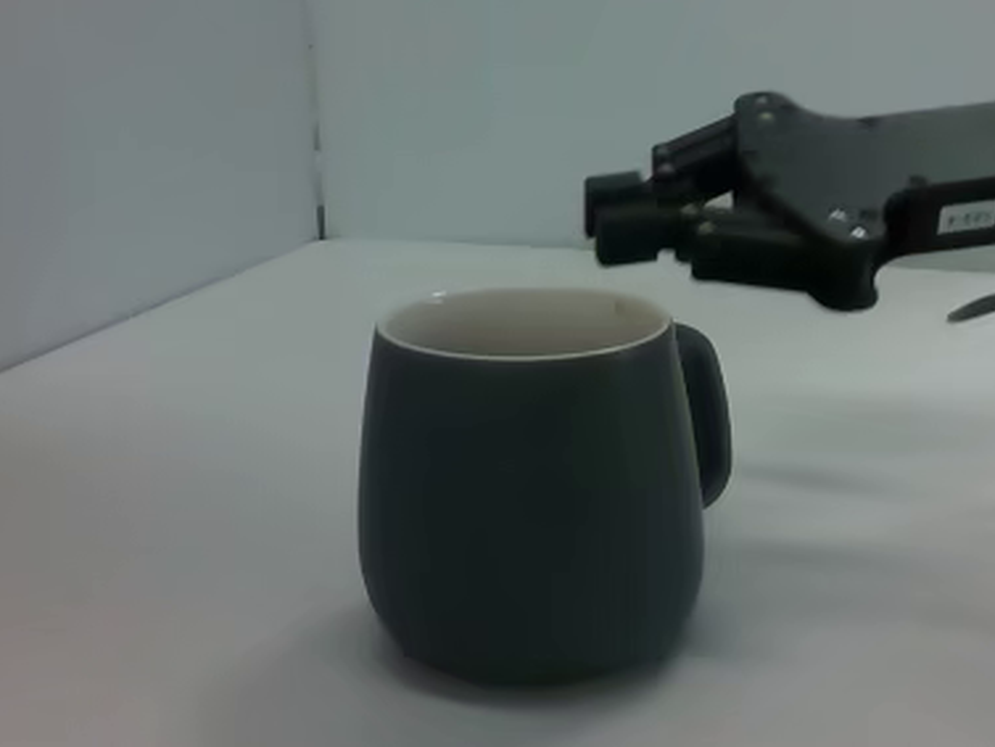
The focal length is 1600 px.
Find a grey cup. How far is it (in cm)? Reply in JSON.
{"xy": [534, 484], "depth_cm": 39.8}
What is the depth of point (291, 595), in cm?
47.3
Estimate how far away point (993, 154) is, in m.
0.456
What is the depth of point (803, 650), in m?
0.423
